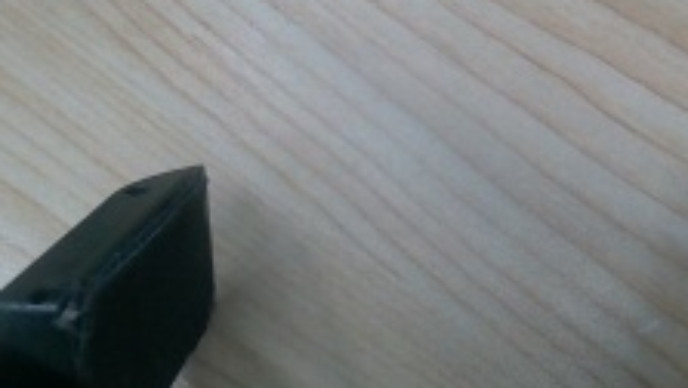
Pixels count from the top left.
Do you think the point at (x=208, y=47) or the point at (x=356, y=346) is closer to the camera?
The point at (x=356, y=346).
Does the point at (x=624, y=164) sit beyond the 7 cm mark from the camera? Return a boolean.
True
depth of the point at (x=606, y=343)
10.2 cm.
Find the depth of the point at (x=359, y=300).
10.9 cm.
